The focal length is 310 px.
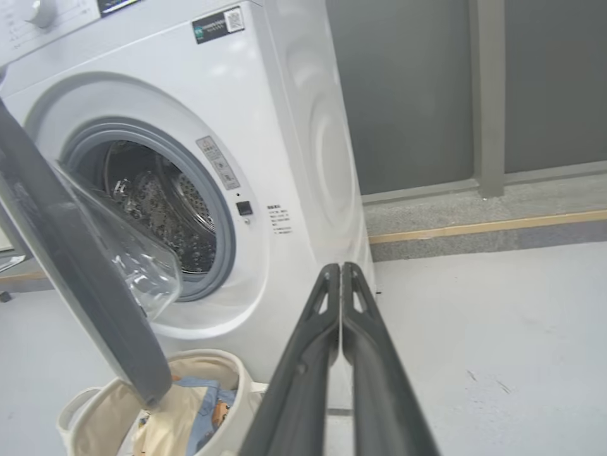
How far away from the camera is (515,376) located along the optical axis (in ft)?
1.94

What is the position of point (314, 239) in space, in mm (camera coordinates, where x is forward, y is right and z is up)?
(496, 18, -20)

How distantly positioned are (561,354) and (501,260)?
0.41 metres

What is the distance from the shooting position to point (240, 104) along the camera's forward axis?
1.373 feet

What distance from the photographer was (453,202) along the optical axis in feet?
3.70

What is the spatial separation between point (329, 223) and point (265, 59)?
28.7 centimetres

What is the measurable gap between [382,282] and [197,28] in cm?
87.4

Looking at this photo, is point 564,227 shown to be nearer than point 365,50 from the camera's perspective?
Yes

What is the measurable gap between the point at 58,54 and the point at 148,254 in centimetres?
33.1

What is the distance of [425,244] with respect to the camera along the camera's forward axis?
1081 millimetres

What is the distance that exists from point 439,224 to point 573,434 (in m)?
0.71

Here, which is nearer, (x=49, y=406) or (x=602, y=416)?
(x=602, y=416)

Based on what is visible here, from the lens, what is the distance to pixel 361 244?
0.82 m

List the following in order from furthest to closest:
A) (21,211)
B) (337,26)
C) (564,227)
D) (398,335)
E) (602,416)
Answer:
(337,26) → (564,227) → (398,335) → (602,416) → (21,211)

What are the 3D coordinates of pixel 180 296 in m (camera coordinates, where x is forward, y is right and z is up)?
(0.636, -0.238, -0.134)

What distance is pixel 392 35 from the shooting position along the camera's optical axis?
3.400 feet

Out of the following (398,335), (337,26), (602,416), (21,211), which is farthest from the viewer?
(337,26)

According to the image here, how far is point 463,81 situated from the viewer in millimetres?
1039

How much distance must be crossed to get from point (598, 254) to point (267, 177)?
105.9cm

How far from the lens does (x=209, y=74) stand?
1.355 feet

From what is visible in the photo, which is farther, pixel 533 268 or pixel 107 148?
pixel 533 268

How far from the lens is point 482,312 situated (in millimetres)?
781

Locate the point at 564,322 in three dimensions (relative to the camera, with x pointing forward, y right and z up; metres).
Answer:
(0.670, 0.634, -0.230)
